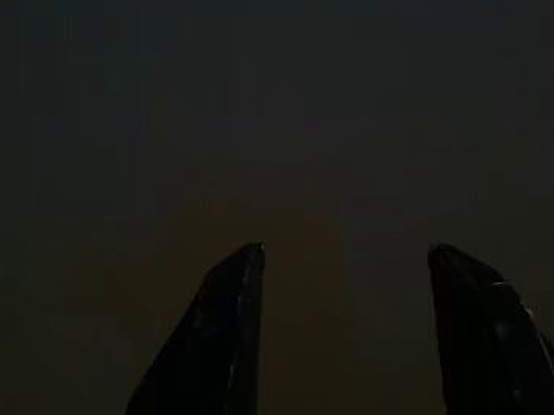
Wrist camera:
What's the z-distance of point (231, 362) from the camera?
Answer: 80 millimetres.
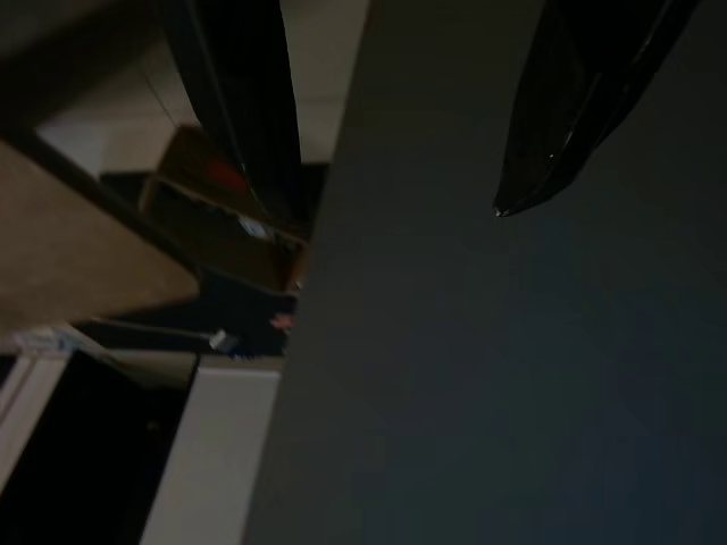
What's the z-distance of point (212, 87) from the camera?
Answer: 67 millimetres.
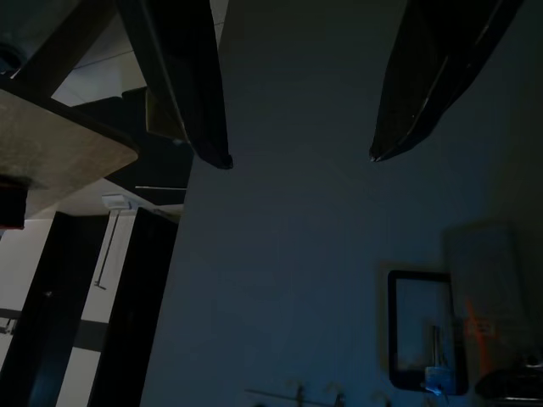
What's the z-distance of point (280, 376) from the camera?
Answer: 493 millimetres.
